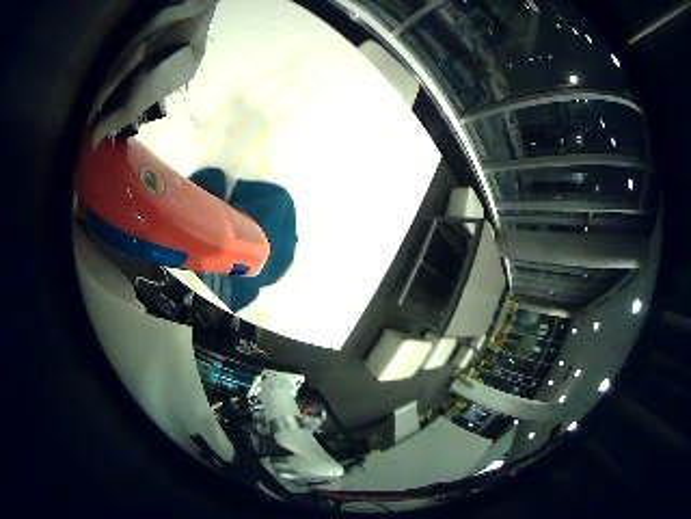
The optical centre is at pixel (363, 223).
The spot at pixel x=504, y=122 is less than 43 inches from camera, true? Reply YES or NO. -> NO
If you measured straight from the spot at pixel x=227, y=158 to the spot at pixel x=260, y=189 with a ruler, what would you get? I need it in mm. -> 115 millimetres
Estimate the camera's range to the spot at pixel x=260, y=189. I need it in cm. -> 31.7 centimetres
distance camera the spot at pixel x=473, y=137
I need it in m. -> 2.063 metres
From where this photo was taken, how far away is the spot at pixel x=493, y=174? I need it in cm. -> 241.4 centimetres
